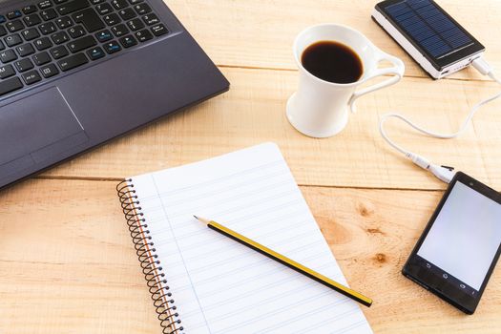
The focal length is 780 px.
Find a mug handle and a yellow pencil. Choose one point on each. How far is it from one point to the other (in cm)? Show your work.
Mug handle: pixel (378, 73), depth ≈ 71.1 cm
Yellow pencil: pixel (287, 261), depth ≈ 68.4 cm
Gap across the image ≈ 18.8 cm
Depth gap = 71.1 − 68.4 = 2.7 cm
Distance = √(gap across the image² + depth gap²) = √(18.8² + 2.7²) = 19.0 cm
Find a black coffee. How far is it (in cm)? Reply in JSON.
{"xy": [332, 62], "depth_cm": 74.1}
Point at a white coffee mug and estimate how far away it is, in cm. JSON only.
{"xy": [331, 96], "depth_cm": 72.8}
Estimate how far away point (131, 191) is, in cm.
71.2
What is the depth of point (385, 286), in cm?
69.8
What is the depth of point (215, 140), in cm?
76.2
